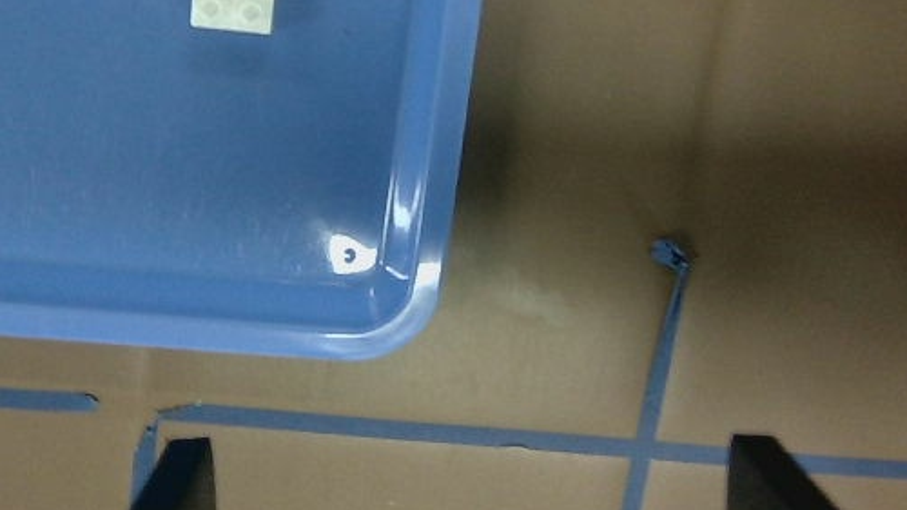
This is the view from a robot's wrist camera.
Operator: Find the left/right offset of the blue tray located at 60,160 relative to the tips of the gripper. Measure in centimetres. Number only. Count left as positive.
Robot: 17
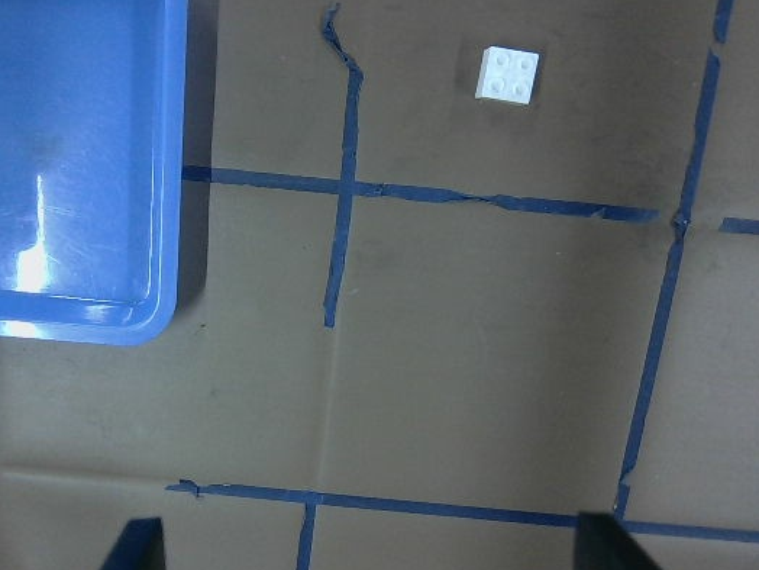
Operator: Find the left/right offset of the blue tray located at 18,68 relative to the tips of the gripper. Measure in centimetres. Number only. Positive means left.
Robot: 22
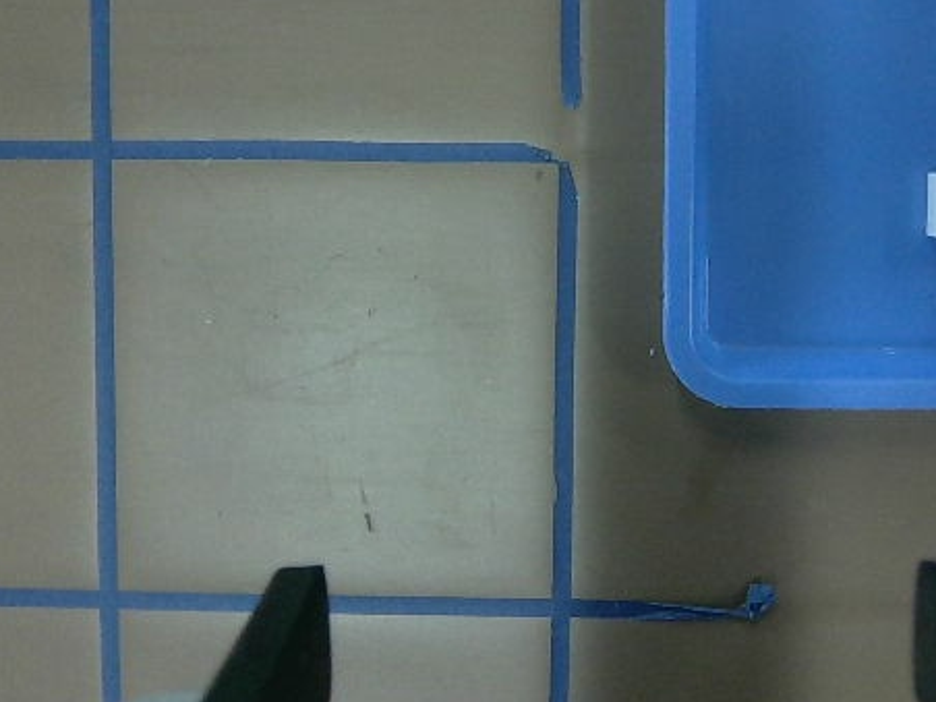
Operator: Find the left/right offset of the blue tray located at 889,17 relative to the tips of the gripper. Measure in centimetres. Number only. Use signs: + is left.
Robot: -16
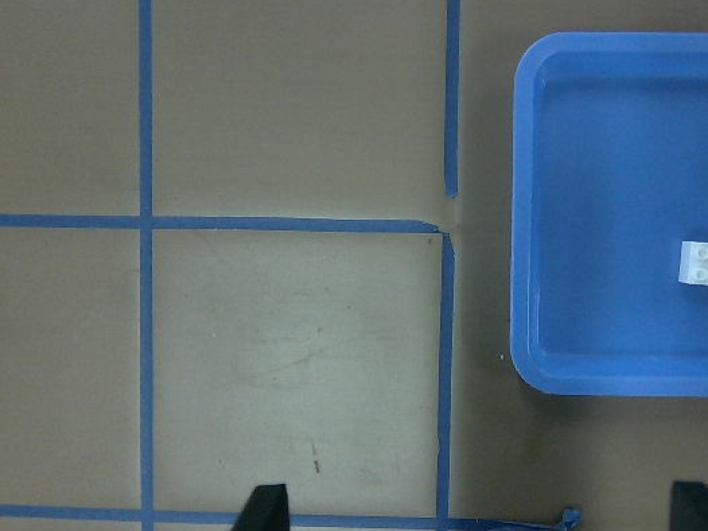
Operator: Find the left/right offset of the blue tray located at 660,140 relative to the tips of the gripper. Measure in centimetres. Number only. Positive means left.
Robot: -16
